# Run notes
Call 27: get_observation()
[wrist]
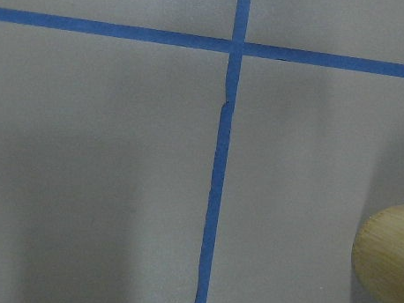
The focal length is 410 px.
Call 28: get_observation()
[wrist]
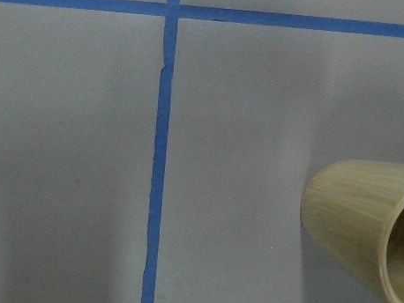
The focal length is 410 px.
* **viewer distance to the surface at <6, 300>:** 12.5 in.
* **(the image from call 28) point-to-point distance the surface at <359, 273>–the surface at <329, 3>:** 8.2 in.
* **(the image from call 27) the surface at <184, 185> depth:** 12.7 in.
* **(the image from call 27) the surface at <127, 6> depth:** 12.3 in.
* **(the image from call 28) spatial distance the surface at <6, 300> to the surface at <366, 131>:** 12.5 in.
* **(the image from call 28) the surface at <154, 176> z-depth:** 12.6 in.
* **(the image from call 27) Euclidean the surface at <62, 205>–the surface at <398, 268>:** 9.6 in.
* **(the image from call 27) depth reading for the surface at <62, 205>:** 12.5 in.
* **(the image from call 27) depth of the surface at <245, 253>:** 12.9 in.
